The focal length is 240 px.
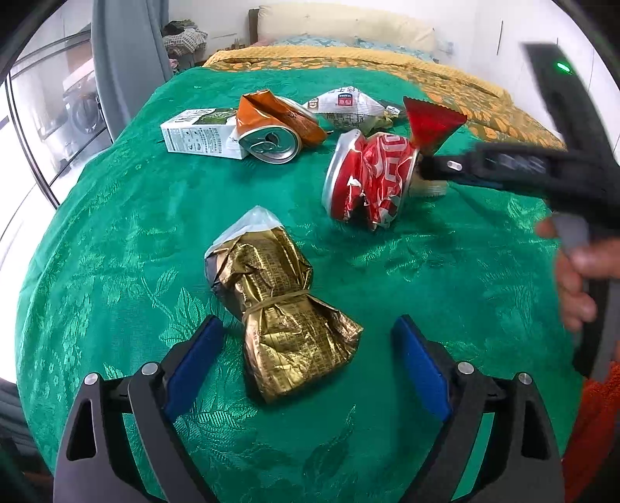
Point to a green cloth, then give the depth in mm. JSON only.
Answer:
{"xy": [116, 217], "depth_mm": 166}

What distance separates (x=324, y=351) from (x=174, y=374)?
0.058 metres

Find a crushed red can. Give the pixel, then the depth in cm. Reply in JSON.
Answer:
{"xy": [368, 182], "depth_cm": 11.8}

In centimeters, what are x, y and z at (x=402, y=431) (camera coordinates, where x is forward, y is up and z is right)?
(8.1, -7.9, 4.2)

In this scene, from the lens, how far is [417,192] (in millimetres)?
175

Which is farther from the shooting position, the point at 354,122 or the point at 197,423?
the point at 354,122

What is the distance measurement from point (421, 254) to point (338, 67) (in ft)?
2.383

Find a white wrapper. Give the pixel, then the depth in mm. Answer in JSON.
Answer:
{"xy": [345, 105], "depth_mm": 211}

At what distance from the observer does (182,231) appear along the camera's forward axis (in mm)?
153

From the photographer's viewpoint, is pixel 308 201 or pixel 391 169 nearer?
pixel 391 169

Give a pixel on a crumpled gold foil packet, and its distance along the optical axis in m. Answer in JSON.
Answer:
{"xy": [279, 306], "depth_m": 0.095}

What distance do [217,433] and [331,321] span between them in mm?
75

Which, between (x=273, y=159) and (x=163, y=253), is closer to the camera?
(x=163, y=253)

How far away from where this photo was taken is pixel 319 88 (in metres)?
0.382

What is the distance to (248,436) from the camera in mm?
81

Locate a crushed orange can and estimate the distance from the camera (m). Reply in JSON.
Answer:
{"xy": [271, 128], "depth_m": 0.163}

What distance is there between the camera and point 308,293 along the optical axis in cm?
10.6

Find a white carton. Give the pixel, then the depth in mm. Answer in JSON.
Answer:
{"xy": [194, 132], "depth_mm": 196}

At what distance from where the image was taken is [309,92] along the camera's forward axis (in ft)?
1.186

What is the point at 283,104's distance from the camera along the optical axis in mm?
171

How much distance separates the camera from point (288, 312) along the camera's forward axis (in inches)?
3.71

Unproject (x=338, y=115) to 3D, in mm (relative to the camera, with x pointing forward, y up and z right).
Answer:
(225, 158, 31)

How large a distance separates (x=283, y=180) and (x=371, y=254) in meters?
0.098
